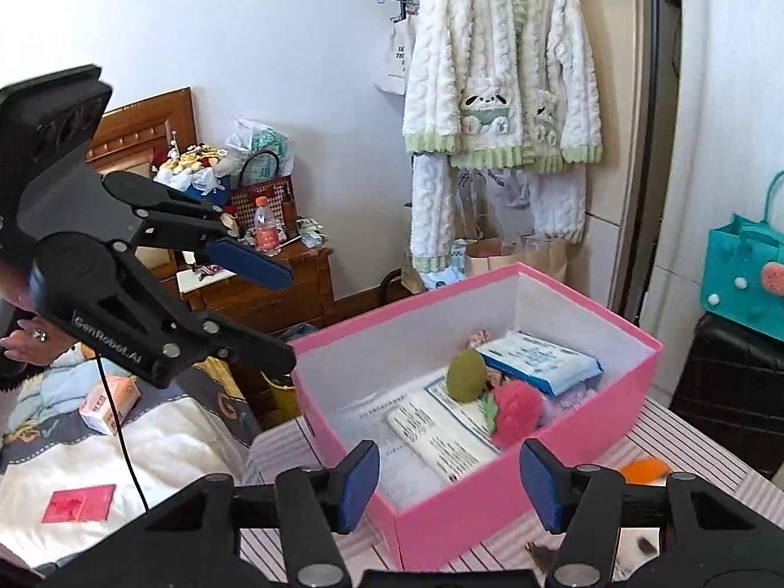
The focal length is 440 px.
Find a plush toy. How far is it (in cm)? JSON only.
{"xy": [513, 407], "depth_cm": 37.5}
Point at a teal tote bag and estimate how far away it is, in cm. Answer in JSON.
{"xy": [766, 281], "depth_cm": 71.3}
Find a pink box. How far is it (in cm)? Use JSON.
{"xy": [364, 357], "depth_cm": 43.2}
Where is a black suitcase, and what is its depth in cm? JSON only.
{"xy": [752, 391], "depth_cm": 79.6}
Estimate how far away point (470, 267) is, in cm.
129.0
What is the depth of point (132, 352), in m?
0.140
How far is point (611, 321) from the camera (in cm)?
41.5
